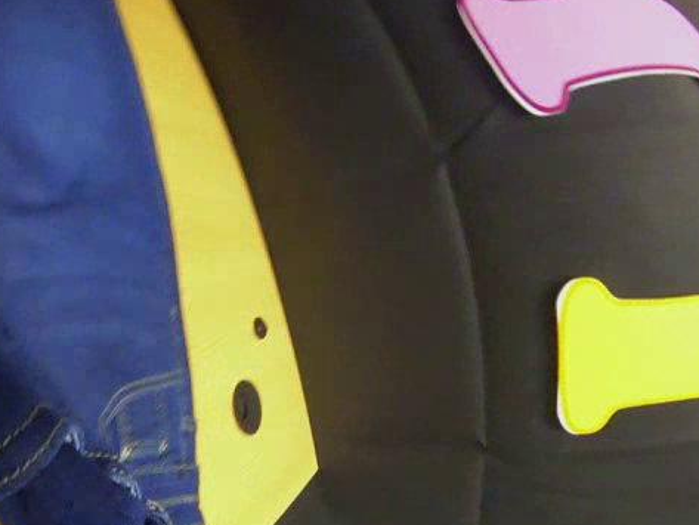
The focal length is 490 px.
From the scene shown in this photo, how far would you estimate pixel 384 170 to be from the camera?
42.6 cm

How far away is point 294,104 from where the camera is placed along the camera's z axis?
1.427ft

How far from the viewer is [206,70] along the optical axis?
1.489 feet

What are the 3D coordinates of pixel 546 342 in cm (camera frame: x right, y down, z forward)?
(18.1, 6.6, 39.5)

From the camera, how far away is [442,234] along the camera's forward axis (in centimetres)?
42.1

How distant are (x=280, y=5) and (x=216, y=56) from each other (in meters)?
0.096

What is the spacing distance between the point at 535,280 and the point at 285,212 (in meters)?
0.241

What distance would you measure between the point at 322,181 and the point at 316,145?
0.125ft

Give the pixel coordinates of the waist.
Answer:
[101,482]

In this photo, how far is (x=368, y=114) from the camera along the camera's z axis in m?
0.420

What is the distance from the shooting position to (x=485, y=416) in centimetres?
41.9

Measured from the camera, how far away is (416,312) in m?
0.437

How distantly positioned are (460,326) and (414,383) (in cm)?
7.7

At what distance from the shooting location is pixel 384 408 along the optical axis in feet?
1.482

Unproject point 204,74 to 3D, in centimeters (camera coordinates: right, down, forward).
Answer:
(-13.0, -22.9, 45.5)
